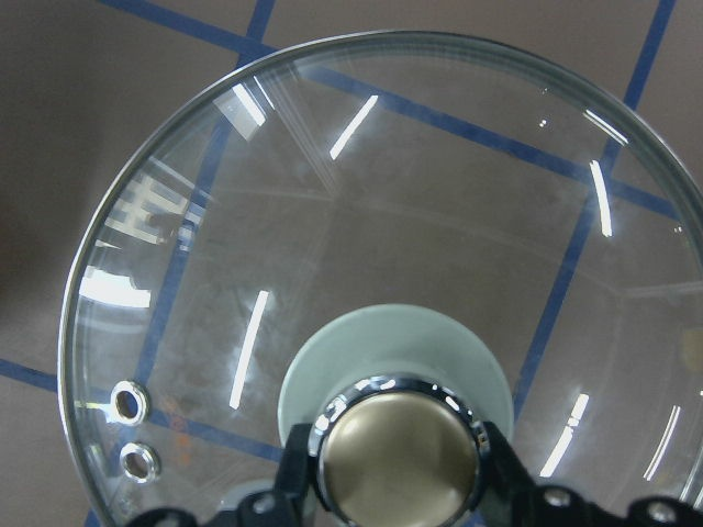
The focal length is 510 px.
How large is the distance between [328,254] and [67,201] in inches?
6.49

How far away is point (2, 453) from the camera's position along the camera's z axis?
321 millimetres

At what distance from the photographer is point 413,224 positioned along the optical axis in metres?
0.30

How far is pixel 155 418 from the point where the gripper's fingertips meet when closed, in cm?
10.6

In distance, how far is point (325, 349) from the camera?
15.2cm

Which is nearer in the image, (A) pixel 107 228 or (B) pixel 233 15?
(A) pixel 107 228

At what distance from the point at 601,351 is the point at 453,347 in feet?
0.67

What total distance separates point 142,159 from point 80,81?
173mm

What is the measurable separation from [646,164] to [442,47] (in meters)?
0.08

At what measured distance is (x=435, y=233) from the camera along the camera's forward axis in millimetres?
304

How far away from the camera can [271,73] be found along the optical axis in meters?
0.18

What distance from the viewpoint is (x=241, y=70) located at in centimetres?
17.8

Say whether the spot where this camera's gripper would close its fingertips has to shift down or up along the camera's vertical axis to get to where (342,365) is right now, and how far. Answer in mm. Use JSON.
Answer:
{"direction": "up", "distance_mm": 29}

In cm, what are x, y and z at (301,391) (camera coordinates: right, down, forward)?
(-1.7, 4.0, 15.5)

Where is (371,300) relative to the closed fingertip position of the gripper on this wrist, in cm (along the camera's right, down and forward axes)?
(-0.3, -3.6, 14.2)

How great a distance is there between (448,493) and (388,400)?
0.093 feet

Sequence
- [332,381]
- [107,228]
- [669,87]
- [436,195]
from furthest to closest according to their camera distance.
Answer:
[669,87] → [436,195] → [107,228] → [332,381]

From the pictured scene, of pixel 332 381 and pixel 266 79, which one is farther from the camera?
pixel 266 79

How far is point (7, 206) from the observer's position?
0.31m

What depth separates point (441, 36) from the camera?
171mm

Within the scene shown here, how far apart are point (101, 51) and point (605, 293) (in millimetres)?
336

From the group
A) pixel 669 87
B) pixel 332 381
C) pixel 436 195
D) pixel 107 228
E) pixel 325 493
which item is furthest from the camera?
pixel 669 87

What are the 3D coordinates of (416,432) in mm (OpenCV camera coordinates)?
(15, 43, 126)

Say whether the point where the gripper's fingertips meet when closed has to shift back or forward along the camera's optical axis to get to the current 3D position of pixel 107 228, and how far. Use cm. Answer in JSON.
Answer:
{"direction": "forward", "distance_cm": 2.0}

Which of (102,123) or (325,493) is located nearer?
(325,493)

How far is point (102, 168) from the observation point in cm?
30.8

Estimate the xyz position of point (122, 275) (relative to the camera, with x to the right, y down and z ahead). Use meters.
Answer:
(-0.091, 0.006, 0.195)
